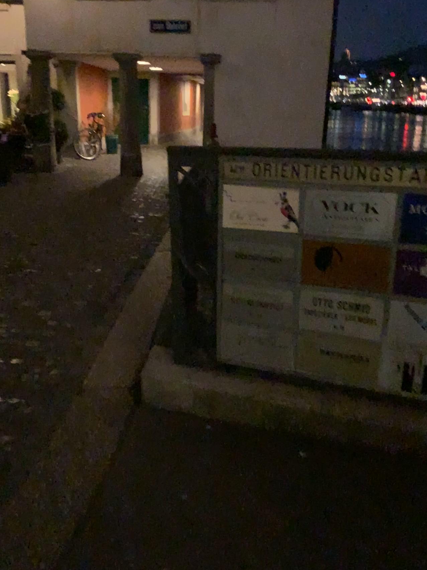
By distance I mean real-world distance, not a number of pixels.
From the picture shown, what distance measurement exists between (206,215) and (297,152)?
1010 millimetres

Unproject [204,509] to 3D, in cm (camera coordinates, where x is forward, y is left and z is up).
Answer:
(187, 3, -78)

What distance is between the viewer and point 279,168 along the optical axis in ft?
6.72

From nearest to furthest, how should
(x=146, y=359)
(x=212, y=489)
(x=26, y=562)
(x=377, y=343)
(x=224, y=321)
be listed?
1. (x=26, y=562)
2. (x=212, y=489)
3. (x=377, y=343)
4. (x=224, y=321)
5. (x=146, y=359)

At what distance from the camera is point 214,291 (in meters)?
2.40

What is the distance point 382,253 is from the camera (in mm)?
1984

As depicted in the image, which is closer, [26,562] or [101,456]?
[26,562]

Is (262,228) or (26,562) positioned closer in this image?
(26,562)

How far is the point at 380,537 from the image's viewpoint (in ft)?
5.66

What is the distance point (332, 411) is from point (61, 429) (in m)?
1.19

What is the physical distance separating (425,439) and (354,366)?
0.37 metres

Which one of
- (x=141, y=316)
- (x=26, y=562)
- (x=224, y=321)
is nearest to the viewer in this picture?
(x=26, y=562)

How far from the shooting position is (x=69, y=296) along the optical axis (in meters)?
4.18

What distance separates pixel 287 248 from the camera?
2135mm

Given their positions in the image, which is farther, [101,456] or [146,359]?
[146,359]

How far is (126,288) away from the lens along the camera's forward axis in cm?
441

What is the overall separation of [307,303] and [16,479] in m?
1.35

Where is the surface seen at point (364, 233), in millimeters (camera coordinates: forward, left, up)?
(1992, -570, 194)

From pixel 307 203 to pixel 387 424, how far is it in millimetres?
925

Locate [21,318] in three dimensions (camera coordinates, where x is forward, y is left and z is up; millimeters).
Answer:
(3671, 1317, -231)

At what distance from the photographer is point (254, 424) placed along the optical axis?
90.2 inches

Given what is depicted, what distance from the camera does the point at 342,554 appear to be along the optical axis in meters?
1.65

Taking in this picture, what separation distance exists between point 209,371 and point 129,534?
85 centimetres
